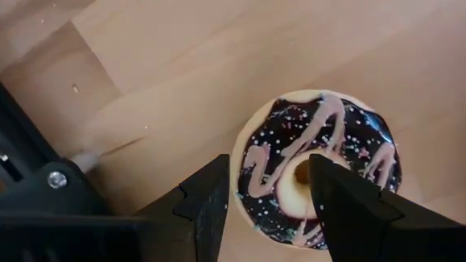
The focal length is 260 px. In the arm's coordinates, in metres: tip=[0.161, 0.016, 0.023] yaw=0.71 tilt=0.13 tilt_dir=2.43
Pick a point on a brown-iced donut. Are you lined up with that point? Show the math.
Brown-iced donut: pixel (279, 145)
Going straight down, the gripper lands at: (261, 165)
Offset right in the image ≈ 0.006 m
Offset up in the image ≈ 0.010 m
Image right, in the arm's axes = (cos(yaw), sin(yaw)) = (cos(0.71), sin(0.71)) = (0.758, 0.652)
Image up, in the arm's axes = (-sin(yaw), cos(yaw)) = (-0.652, 0.758)
Move = offset right × image right + offset up × image up = 0.006 × (0.758, 0.652) + 0.010 × (-0.652, 0.758) = (-0.002, 0.011) m
Target = tip + move = (0.161, 0.016) + (-0.002, 0.011) = (0.159, 0.027) m
Length of the move = √((-0.002)² + 0.011²) = 0.011 m
Lined up (within 0.02 m)? 0.011 < 0.02, so yes
